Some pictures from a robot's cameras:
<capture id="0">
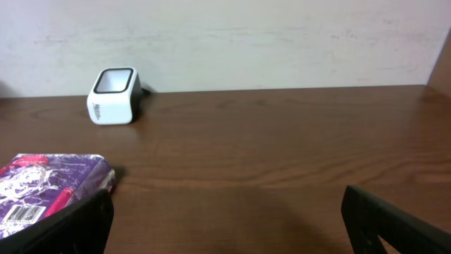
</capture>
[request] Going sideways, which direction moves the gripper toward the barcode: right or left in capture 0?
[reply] left
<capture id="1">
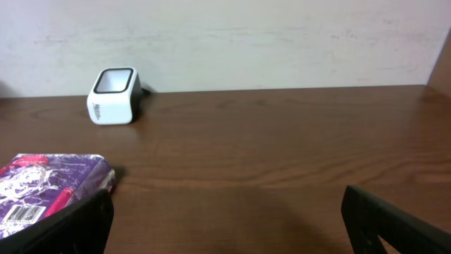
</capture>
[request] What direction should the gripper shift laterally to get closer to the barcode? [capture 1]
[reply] left
